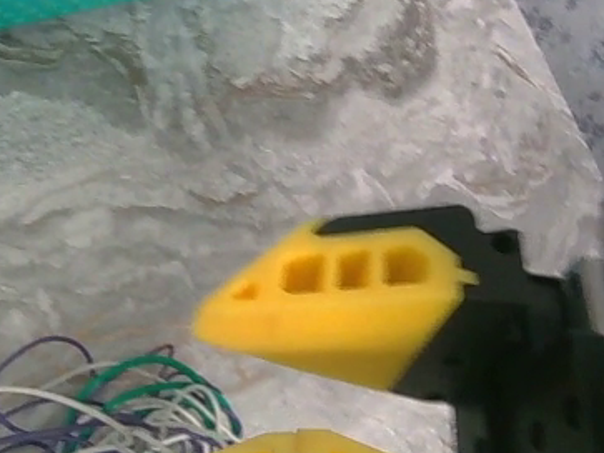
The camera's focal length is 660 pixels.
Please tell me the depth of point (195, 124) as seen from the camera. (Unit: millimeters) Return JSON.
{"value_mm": 327}

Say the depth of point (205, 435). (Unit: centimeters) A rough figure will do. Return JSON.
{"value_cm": 27}

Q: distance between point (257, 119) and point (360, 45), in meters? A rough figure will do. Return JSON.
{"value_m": 0.11}

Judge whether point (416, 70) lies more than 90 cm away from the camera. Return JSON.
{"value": false}

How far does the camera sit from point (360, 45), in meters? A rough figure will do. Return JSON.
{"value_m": 0.42}

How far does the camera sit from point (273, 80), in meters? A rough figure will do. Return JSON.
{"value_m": 0.37}

